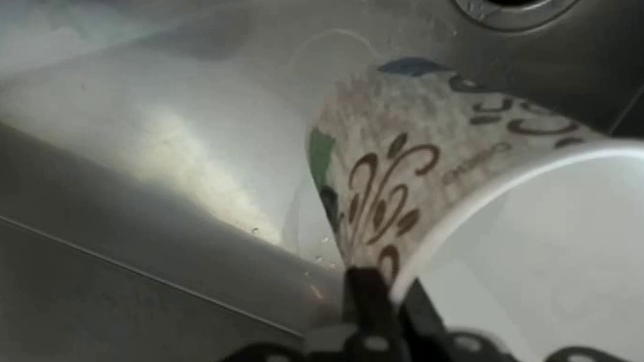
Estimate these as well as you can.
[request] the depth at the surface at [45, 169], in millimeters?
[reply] Maybe 364 mm.
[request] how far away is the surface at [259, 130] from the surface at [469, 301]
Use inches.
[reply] Best guess: 8.4 in.
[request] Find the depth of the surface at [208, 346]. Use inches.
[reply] Its depth is about 14.8 in.
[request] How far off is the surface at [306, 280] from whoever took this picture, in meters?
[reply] Its depth is about 0.449 m.
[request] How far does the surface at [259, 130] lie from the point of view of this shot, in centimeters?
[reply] Looks like 40.1 cm.
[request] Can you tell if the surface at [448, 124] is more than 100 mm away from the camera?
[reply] yep
